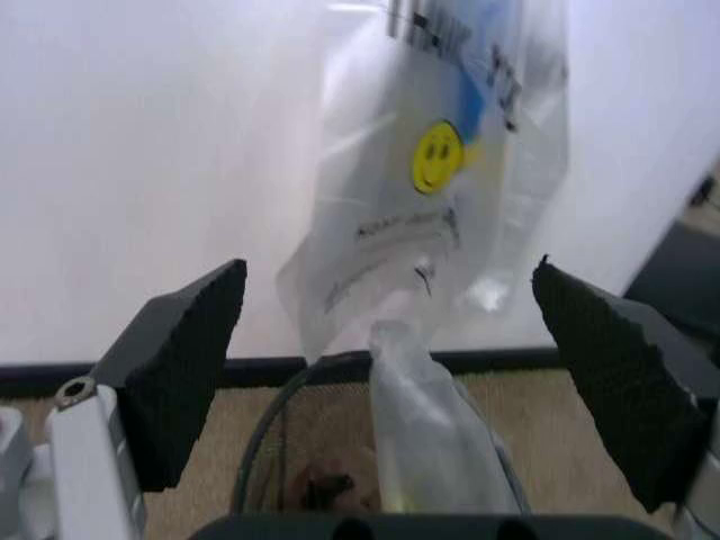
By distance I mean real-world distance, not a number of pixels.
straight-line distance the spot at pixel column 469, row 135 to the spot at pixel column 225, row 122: 27 cm.
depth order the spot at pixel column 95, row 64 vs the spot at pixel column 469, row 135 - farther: The spot at pixel column 469, row 135.
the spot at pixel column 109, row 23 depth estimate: 31 cm.
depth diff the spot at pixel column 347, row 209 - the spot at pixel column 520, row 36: -5 cm.
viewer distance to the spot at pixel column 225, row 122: 38 cm.
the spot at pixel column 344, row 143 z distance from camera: 29 cm.
